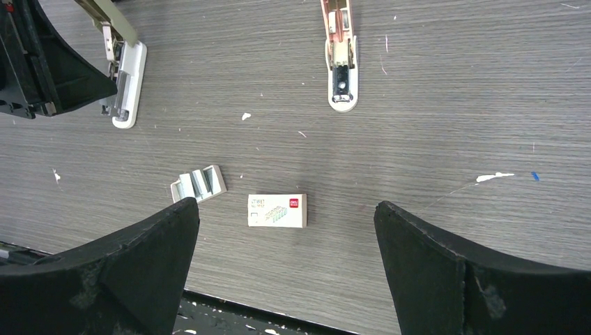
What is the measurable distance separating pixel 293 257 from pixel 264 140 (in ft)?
0.39

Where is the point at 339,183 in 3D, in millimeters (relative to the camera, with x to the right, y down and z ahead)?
(44, 12, 281)

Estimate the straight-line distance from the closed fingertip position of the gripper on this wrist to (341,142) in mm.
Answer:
149

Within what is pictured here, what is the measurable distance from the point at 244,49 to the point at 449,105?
0.687 feet

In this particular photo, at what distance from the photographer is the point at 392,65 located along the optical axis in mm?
274

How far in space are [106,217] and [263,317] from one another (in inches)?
8.87

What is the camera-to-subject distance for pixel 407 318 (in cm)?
10.9

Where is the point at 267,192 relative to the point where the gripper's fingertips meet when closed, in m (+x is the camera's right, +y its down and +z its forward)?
(-0.022, 0.003, 0.153)

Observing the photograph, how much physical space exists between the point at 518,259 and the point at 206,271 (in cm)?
29.4

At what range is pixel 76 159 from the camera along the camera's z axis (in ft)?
1.26

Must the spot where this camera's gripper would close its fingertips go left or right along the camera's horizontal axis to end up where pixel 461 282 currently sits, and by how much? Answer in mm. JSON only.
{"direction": "right", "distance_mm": 45}

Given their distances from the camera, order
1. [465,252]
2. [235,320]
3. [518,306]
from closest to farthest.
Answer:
[518,306] < [465,252] < [235,320]

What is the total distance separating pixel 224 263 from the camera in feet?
1.02

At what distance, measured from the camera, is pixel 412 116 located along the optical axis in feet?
0.87

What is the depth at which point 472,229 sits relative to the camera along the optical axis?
0.807ft

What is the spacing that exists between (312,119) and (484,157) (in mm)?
151

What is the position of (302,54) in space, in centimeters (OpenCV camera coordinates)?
(1.0, -11.6, 30.1)

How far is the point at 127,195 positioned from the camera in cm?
35.4

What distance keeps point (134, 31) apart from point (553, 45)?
1.327ft

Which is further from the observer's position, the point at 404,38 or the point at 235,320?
the point at 235,320

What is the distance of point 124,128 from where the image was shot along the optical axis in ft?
1.16

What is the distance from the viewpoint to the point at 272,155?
30.3 centimetres

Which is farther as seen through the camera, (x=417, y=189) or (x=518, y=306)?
(x=417, y=189)

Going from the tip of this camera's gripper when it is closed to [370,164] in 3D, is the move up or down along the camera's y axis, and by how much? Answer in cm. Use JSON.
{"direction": "up", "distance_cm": 2.4}

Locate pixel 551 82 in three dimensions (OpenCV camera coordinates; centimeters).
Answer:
(20.6, -7.1, 23.7)

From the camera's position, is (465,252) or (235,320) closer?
(465,252)

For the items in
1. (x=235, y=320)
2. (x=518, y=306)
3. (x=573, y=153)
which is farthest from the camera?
(x=235, y=320)
